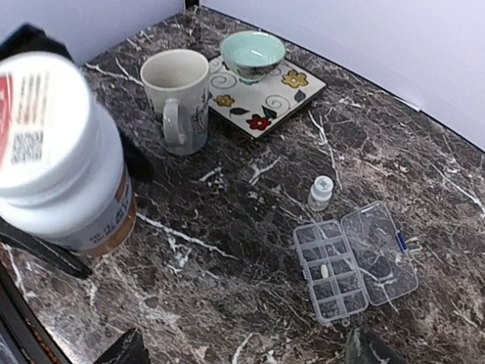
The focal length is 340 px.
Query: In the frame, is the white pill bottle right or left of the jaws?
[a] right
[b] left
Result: [b]
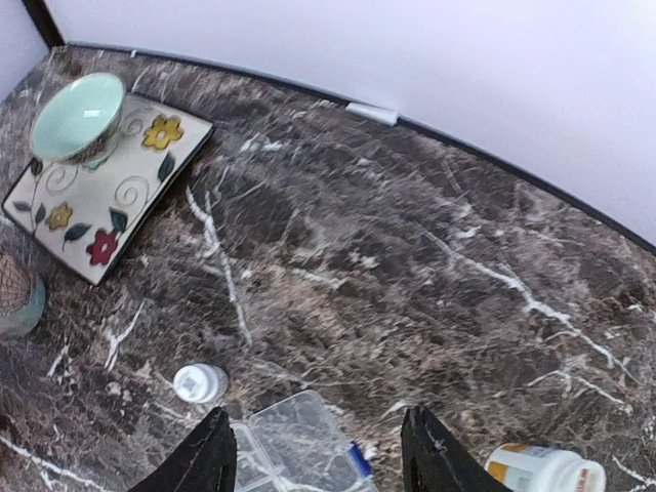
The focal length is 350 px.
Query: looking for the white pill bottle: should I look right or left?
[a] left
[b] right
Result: [b]
